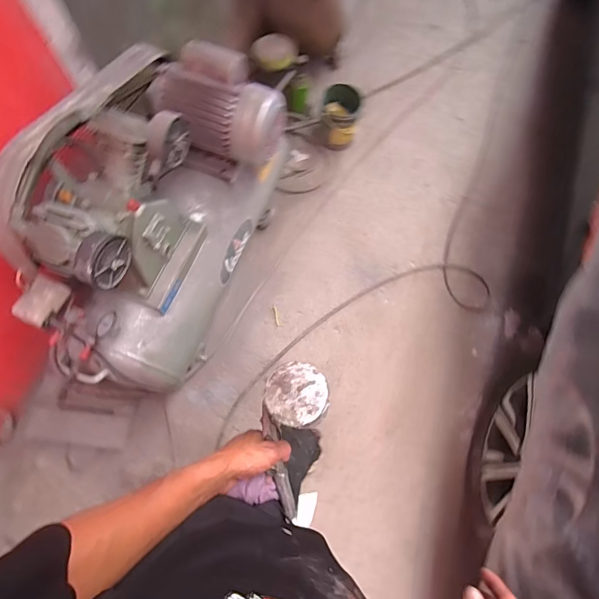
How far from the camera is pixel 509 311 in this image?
137.0 centimetres

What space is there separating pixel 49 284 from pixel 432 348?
1.107m

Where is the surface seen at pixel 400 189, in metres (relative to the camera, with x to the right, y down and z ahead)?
(0.414, -0.450, 1.529)

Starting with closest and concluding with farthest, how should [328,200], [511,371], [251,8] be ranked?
1. [511,371]
2. [328,200]
3. [251,8]

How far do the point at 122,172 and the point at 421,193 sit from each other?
116.9 centimetres

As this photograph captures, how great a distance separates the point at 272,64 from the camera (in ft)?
4.865

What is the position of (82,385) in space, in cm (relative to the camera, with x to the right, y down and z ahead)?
(-64.3, 25.6, 110.6)

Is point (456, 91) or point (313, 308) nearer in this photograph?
point (313, 308)

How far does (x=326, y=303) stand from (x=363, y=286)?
15.8cm

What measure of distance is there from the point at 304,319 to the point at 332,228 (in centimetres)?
38.6

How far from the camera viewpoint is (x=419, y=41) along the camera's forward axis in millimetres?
1760

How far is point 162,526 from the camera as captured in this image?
38.6 centimetres

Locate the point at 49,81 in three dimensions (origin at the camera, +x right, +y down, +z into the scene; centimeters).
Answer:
(-58.1, -50.7, 86.7)

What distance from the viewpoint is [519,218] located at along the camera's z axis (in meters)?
1.443

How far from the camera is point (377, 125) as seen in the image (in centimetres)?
162.0

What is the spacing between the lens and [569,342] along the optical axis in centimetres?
80.5

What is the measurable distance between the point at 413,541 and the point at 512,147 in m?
1.513

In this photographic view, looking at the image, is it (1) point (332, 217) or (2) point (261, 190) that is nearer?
(2) point (261, 190)

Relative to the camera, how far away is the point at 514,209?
1.453m

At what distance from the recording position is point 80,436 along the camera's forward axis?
1147 millimetres

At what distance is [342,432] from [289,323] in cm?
41.0

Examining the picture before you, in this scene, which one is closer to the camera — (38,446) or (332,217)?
(38,446)

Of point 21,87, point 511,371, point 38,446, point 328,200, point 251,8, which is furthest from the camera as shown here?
point 251,8
